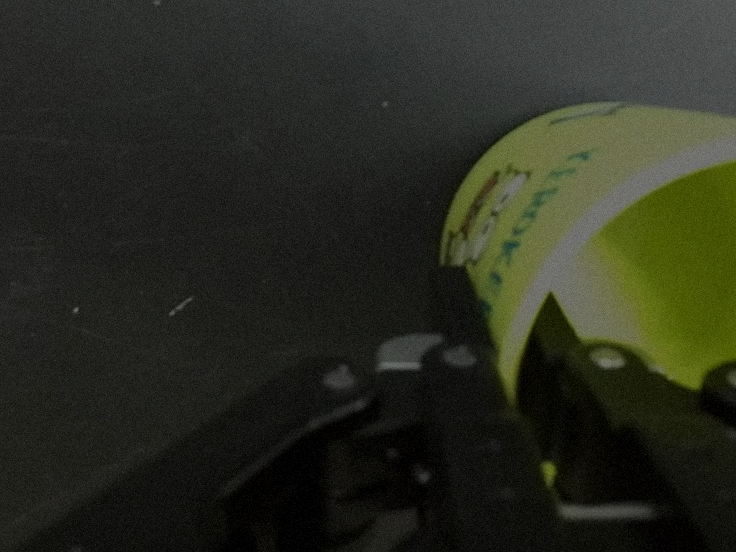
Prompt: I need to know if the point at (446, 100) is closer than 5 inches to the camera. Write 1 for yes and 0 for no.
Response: 0

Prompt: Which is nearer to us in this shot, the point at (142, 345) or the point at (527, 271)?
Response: the point at (527, 271)

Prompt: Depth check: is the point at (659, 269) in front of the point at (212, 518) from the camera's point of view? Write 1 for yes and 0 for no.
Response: 0

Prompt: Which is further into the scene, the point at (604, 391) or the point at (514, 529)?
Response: the point at (604, 391)

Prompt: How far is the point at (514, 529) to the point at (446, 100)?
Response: approximately 6.1 inches

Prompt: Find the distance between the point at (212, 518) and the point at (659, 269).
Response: approximately 6.5 inches

